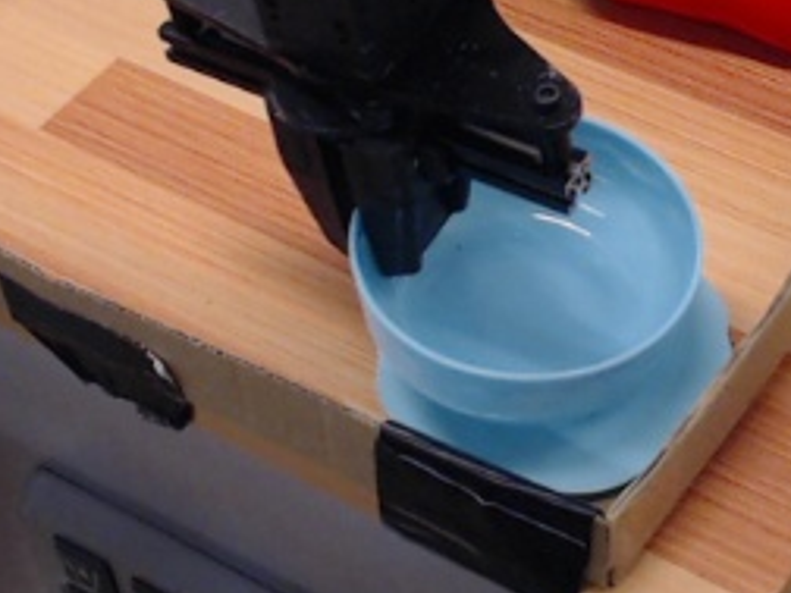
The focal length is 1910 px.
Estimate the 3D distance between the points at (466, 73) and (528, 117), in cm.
1.7
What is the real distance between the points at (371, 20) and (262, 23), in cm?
3.7
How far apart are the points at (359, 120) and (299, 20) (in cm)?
3.7
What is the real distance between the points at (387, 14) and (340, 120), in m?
0.047
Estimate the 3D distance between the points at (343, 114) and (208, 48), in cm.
3.4
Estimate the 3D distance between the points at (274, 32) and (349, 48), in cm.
1.9
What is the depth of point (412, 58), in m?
0.375
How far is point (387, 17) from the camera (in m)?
0.361
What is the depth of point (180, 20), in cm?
40.6
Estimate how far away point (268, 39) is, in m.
0.376
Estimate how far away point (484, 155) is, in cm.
38.2
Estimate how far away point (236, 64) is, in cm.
40.4
